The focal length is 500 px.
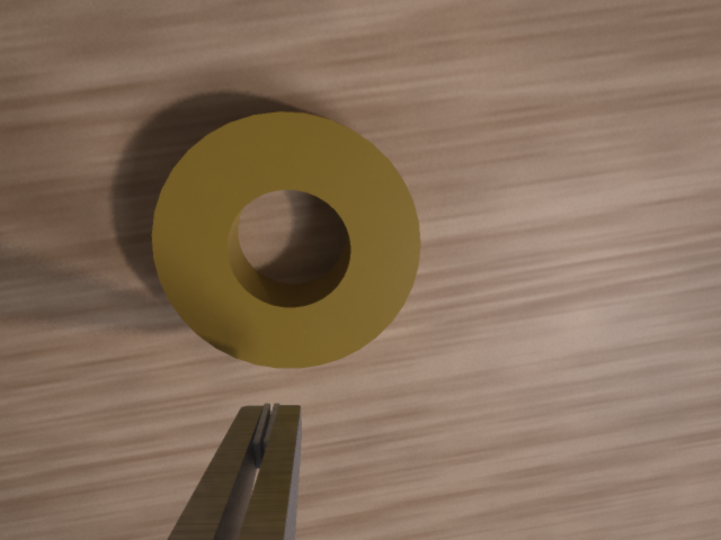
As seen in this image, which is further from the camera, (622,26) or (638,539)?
(638,539)

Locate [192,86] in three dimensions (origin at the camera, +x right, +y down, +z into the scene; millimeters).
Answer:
(-45, -49, 133)

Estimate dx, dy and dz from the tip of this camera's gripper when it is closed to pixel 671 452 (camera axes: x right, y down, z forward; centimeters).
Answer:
(13.8, 3.3, 6.4)

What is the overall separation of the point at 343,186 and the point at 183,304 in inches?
2.07

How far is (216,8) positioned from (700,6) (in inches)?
5.17

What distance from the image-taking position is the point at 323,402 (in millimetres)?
167

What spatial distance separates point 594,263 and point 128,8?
0.498ft

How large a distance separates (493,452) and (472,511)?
0.087 feet

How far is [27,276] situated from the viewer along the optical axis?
0.475 feet

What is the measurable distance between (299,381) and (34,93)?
11.1 cm

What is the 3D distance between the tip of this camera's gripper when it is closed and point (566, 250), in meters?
0.102

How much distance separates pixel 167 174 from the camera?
0.457 ft

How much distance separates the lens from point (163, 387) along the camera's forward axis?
0.524ft

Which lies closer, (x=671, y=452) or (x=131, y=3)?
(x=131, y=3)

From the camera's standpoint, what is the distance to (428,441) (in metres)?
0.175

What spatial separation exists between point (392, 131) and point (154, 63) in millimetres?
66

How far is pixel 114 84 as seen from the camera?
0.430 ft

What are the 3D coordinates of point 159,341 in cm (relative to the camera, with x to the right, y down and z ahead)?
(-6.3, 2.2, 15.5)

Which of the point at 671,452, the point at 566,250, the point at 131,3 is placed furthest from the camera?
the point at 671,452

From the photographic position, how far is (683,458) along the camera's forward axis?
0.616 feet

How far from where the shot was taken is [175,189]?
12.2 centimetres

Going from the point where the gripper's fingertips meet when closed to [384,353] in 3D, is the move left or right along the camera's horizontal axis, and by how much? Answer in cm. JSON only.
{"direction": "right", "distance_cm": 2.9}

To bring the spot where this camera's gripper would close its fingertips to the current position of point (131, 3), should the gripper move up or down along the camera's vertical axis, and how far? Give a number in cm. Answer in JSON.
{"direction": "up", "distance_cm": 10.3}

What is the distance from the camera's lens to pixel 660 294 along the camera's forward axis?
165mm

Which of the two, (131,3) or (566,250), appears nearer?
(131,3)

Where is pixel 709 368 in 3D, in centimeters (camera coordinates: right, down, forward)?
(12.3, 3.5, 17.6)

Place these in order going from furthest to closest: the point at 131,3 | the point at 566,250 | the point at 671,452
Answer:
the point at 671,452, the point at 566,250, the point at 131,3
